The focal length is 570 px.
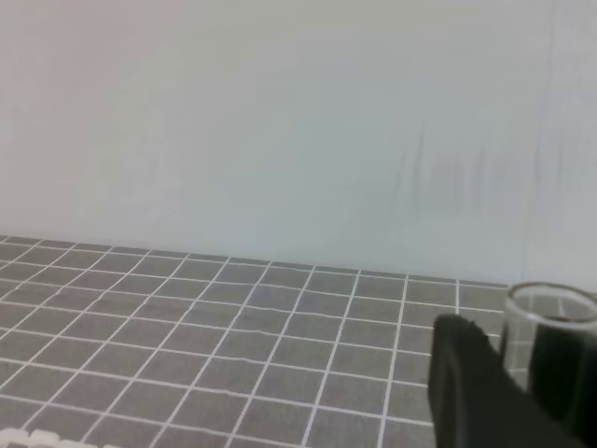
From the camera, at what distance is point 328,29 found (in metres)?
0.51

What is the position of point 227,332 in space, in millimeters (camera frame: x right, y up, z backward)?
(-54, -81, -499)

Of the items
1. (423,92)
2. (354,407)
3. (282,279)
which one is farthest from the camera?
(282,279)

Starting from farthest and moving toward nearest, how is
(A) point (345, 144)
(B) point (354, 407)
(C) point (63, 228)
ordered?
1. (C) point (63, 228)
2. (A) point (345, 144)
3. (B) point (354, 407)

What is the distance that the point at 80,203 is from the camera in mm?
665

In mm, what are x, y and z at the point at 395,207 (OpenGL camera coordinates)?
(106, 32, -561)

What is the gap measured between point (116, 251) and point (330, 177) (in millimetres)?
270

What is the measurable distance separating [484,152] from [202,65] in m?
0.28

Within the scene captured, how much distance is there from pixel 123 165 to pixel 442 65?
34.9 centimetres

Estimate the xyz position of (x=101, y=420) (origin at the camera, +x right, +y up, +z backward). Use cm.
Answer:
(-13.2, -12.7, -40.3)

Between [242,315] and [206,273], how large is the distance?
0.328 feet

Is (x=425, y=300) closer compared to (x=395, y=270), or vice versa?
(x=425, y=300)

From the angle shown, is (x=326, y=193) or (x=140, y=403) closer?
(x=140, y=403)

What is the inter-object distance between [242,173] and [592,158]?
32.6 cm

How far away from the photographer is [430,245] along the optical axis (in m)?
0.57

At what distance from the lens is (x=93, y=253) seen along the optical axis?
658 millimetres

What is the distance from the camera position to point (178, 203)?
629 mm

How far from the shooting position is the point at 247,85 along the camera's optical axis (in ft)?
1.80

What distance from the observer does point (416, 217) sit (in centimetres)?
55.9

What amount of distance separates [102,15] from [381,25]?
0.27m

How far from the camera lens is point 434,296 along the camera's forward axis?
1.796 feet

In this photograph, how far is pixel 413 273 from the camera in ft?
1.92

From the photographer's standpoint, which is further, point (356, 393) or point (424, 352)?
point (424, 352)
